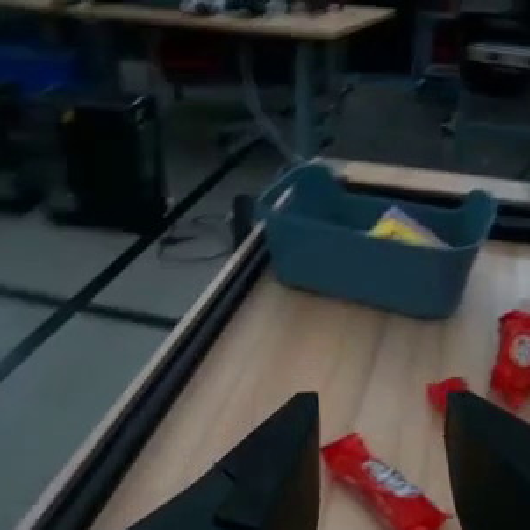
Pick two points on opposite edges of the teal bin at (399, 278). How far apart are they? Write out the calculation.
True size ≈ 17.9 cm
Edge pixels: (266, 223), (474, 258)
Size in pixels = √((474 − 266)² + (258 − 223)²) = 211 px
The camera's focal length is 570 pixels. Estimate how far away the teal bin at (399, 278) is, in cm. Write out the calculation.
Distance from the camera = focal length × true size / size in pixels = 570 × 17.9 / 211 = 48.4 cm
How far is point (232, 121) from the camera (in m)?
3.438
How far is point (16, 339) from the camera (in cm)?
178.6
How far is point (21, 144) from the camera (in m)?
2.361
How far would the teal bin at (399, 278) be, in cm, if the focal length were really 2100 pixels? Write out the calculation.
Distance from the camera = focal length × true size / size in pixels = 2100 × 17.9 / 211 = 178.2 cm
